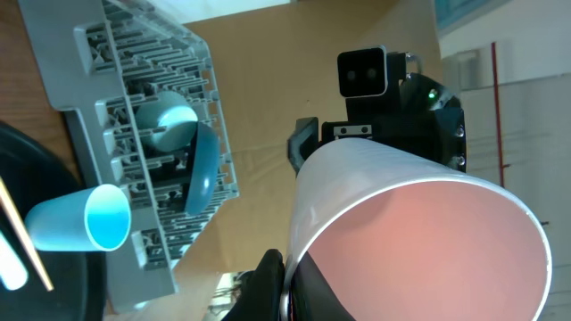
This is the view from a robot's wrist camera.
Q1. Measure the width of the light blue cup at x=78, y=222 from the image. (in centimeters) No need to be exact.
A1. approx. 6 centimeters

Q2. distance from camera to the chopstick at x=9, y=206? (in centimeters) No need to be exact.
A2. approx. 29 centimeters

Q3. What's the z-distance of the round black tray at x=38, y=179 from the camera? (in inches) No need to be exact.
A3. approx. 14 inches

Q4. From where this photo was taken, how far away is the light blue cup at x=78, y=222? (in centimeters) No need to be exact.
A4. approx. 30 centimeters

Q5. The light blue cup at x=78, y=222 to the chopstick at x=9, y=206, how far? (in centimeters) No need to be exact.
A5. approx. 7 centimeters

